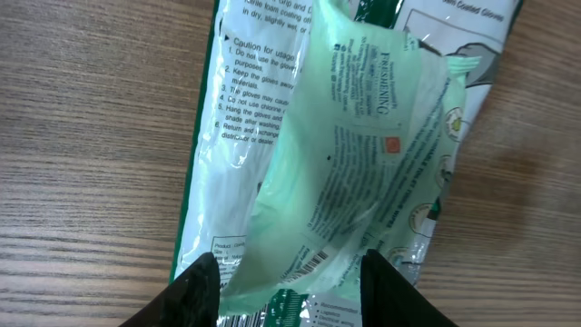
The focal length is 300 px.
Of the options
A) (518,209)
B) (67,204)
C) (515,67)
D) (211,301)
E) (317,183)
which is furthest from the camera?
(518,209)

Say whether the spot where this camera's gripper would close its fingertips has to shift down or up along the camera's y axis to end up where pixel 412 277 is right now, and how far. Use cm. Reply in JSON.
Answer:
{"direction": "down", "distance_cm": 2.5}

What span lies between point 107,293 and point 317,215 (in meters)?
0.113

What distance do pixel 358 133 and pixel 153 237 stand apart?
4.16 inches

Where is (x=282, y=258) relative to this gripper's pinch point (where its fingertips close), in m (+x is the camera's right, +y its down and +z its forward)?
(-0.002, 0.001, 0.013)

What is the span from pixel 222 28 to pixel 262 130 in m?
0.040

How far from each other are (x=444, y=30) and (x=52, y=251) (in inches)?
7.77

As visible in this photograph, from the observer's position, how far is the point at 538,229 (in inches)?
7.59

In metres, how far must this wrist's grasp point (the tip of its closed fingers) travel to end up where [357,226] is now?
0.029

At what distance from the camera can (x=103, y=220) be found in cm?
13.0

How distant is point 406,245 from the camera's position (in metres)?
0.112

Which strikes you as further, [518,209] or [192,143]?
[518,209]

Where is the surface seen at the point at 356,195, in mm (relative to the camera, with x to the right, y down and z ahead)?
(22, 11, 99)

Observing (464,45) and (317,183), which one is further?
(464,45)

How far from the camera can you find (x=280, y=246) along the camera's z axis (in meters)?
0.109

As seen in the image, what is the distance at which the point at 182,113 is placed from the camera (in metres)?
0.125

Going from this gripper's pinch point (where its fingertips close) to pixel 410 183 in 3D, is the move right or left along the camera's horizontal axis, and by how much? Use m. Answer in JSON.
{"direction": "right", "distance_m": 0.043}

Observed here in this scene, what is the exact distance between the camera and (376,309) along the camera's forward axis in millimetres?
64

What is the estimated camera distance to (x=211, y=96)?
11.2 cm

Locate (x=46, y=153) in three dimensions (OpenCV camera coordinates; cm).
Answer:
(-9.9, -0.5, 11.8)

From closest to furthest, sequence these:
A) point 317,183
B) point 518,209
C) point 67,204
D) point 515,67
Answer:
point 317,183 < point 67,204 < point 515,67 < point 518,209

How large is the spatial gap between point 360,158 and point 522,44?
129 millimetres

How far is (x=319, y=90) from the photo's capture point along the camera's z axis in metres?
0.094

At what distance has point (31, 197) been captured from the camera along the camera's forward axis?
0.121 meters

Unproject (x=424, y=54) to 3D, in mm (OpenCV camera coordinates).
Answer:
(44, -36, 97)

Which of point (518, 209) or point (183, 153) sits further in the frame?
point (518, 209)
